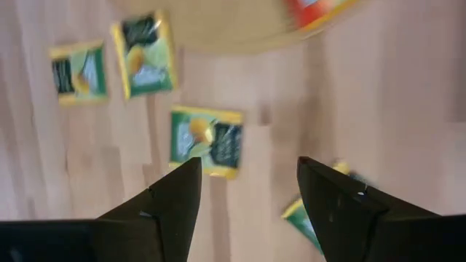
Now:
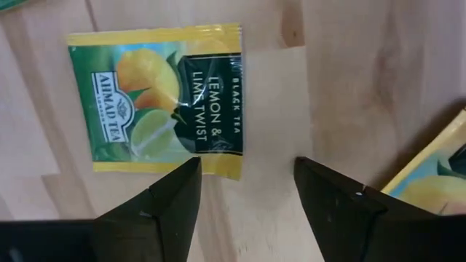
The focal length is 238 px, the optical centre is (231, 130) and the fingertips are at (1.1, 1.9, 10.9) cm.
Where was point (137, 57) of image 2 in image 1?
[198, 120]
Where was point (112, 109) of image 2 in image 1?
[184, 139]
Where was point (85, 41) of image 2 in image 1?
[179, 109]
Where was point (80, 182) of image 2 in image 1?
[160, 170]
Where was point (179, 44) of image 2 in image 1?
[216, 117]
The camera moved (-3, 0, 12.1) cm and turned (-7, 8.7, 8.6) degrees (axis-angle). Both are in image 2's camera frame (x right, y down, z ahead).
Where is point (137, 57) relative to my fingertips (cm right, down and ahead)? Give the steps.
Match in image 1: (198, 120)
Lens distortion: small
With the camera's turn undone = (198, 120) rotated by (7, -8.7, -8.6) degrees = (156, 98)
Disparity in y = 98 - 57 = 41 px
Pixels from centre = 98 - 130 = -32 px
Depth = (focal length * move down - pixels from centre * move ahead) / disparity = (238 * 0 - (-32) * 12.1) / 41 = (0 - (-387.2)) / 41 = 387.2 / 41 = 9.4 cm
Right of the camera = (x - centre x) * depth / focal length = (137 - 231) * 9.4 / 238 = -3.7 cm
Down from the camera = (y - centre y) * depth / focal length = (57 - 130) * 9.4 / 238 = -2.9 cm
Offset = (right, down, depth) - fingertips = (-3.7, -2.9, 9.4) - (1.1, 1.9, 10.9) = (-4.8, -4.8, -1.5) cm
If I closed now, would that point be between the fingertips? no
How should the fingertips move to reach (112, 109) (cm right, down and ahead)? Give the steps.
Match in image 1: (184, 139)
Lens distortion: small
With the camera's turn undone = (184, 139) rotated by (7, -8.7, -8.6) degrees = (145, 120)
Disparity in x = 145 - 112 = 33 px
Pixels from centre = 145 - 231 = -86 px
Depth = (focal length * move right - pixels from centre * move ahead) / disparity = (238 * (-3) - (-86) * 12.1) / 33 = (-714 - (-1040.6)) / 33 = 326.6 / 33 = 9.9 cm
Right of the camera = (x - centre x) * depth / focal length = (112 - 231) * 9.9 / 238 = -5.0 cm
Down from the camera = (y - centre y) * depth / focal length = (109 - 130) * 9.9 / 238 = -0.9 cm
Offset = (right, down, depth) - fingertips = (-5.0, -0.9, 9.9) - (1.1, 1.9, 10.9) = (-6.1, -2.8, -1.0) cm
If I closed now, would that point be between the fingertips? no
